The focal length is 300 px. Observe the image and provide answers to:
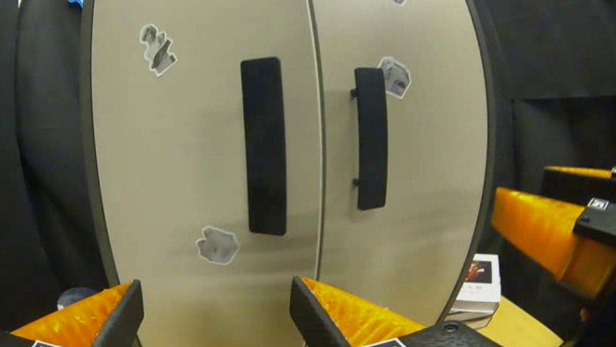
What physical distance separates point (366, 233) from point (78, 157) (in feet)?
2.48

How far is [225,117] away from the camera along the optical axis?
0.777 ft

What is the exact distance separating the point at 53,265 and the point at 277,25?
0.94 m

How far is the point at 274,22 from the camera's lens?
218 mm

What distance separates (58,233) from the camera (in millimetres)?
632

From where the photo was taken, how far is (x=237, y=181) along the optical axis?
9.82 inches

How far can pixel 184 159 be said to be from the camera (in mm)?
245

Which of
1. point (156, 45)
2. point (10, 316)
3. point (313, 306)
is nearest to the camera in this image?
point (313, 306)

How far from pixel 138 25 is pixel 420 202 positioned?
0.34 metres

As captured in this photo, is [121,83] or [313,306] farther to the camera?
[121,83]

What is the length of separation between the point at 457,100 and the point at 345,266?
0.22 metres

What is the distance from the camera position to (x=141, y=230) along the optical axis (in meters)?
0.26

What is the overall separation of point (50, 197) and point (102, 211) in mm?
610

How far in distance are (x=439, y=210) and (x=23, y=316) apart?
105.0cm

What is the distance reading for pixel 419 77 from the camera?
0.26 metres

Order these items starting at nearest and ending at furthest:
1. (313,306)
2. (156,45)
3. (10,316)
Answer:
(313,306)
(156,45)
(10,316)

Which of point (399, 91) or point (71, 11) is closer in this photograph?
point (399, 91)

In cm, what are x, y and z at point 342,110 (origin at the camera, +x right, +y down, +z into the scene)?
(3.1, -5.9, 24.7)

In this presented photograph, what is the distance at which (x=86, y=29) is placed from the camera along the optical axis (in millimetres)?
216

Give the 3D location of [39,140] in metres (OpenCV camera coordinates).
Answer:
(-0.701, -0.091, 0.548)

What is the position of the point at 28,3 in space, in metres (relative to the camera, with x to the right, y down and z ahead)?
(-0.787, -0.590, 0.442)

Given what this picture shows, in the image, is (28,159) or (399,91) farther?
(28,159)

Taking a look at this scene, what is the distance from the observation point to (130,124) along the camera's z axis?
0.783 feet
